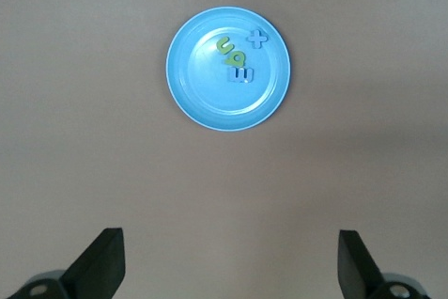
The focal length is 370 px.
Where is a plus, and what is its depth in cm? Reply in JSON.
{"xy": [255, 39], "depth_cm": 59.2}
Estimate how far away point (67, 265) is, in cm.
68.6
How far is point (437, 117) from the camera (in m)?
0.618
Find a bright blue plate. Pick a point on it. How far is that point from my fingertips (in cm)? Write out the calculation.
Where the fingertips would meet: pixel (230, 250), depth ≈ 16.4 cm
Bright blue plate: pixel (228, 62), depth ≈ 60.1 cm
Forward = object depth - fingertip depth = 60.1 - 16.4 = 43.7 cm
Right of the fingertips ≈ -3.1 cm
Down from the fingertips ≈ -14.6 cm
Distance = √(forward² + right² + down²) = √(43.7² + (-3.1)² + (-14.6)²) = 46.2 cm
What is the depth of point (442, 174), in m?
0.638
